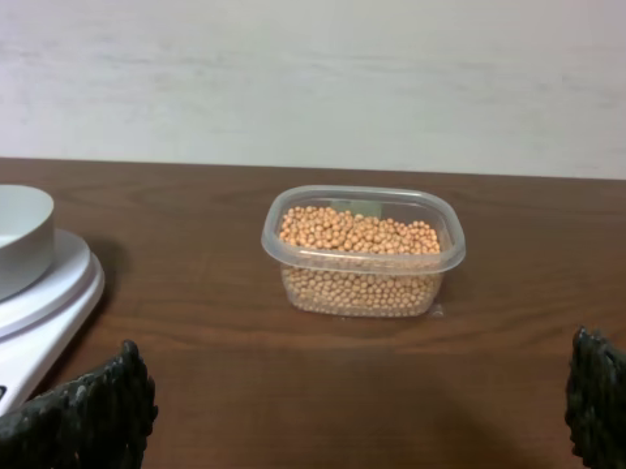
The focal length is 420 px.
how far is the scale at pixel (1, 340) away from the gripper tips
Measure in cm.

About 30.1 centimeters.

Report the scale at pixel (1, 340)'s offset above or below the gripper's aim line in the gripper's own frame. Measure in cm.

Down 11.2 centimeters.

